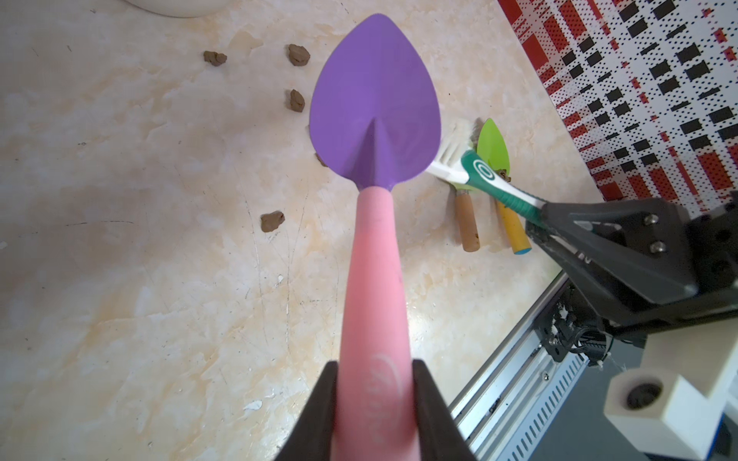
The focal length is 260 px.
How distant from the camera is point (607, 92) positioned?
1.720ft

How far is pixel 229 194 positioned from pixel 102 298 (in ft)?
0.45

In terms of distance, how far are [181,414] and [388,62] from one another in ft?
1.06

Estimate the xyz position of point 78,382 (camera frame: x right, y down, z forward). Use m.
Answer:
(-0.250, 0.122, 0.220)

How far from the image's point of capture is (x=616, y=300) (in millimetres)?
170

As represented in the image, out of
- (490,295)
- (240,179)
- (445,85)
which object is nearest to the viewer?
(240,179)

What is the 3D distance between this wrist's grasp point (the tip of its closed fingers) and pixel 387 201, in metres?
0.07

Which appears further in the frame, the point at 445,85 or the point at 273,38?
the point at 445,85

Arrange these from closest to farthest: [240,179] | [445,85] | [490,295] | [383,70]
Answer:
[383,70], [240,179], [490,295], [445,85]

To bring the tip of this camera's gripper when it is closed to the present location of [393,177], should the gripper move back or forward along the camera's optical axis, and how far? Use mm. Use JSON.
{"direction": "forward", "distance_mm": 47}

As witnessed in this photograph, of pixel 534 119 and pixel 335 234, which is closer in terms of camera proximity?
pixel 335 234

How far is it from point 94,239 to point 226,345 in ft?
0.49

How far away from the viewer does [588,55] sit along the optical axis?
1.709ft

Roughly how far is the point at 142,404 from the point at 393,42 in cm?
33.8

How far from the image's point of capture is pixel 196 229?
0.27m

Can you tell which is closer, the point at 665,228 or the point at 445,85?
the point at 665,228

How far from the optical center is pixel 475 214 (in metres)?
0.41

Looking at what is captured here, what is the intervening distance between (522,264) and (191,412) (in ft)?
1.53

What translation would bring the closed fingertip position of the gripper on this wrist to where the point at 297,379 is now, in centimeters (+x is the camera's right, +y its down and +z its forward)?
(-8.2, 10.3, 18.5)

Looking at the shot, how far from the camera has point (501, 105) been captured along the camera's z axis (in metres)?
0.48

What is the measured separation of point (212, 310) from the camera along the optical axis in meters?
0.26

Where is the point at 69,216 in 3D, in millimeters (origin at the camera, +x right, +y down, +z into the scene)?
(-276, -10, 236)

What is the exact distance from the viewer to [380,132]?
0.15 m

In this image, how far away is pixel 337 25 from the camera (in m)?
0.38

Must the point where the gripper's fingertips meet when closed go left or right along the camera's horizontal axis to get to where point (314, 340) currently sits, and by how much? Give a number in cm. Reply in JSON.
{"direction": "left", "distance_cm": 6.5}

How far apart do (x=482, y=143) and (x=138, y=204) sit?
18.14 inches

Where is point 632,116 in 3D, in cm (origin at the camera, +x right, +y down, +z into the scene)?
(51.2, -20.6, 51.1)
